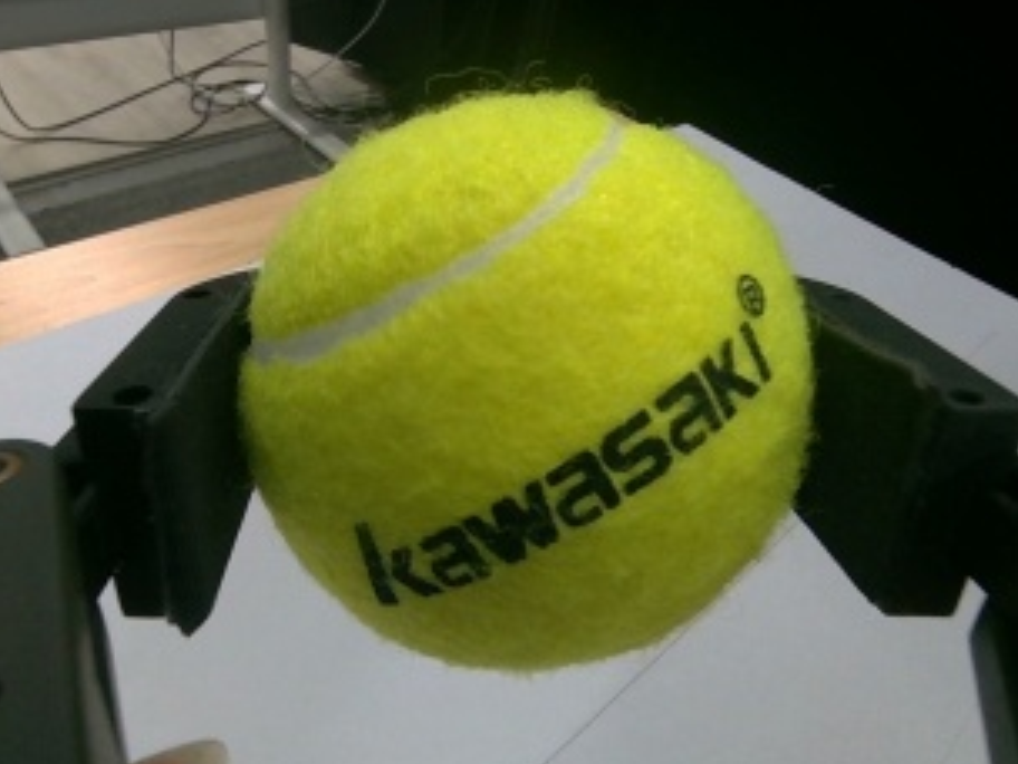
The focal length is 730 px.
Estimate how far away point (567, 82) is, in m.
1.65
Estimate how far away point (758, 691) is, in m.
0.28
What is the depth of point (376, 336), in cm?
5.9
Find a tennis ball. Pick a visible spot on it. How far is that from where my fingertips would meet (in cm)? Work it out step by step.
Where the fingertips would meet: at (494, 354), depth ≈ 10.8 cm
Tennis ball: at (527, 363), depth ≈ 5.6 cm
Forward = object depth - fingertip depth = 5.6 - 10.8 = -5.2 cm
Right of the fingertips ≈ 0.0 cm
Down from the fingertips ≈ 0.3 cm
Total distance = √(forward² + right² + down²) = √((-5.2)² + 0.0² + 0.3²) = 5.2 cm
